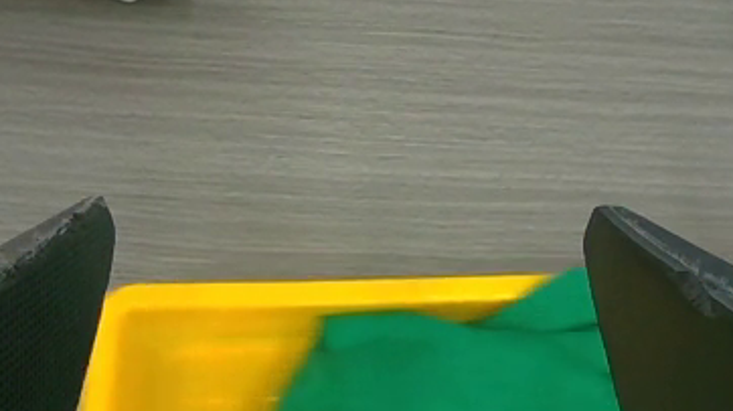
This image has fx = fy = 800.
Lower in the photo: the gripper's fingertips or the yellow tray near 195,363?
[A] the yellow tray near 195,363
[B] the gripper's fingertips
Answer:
[A] the yellow tray near 195,363
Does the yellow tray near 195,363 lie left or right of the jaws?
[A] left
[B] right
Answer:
[A] left
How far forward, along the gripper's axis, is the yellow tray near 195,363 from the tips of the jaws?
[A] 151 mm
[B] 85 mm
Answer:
[B] 85 mm
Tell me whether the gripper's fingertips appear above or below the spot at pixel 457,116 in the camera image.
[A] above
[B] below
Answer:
[B] below
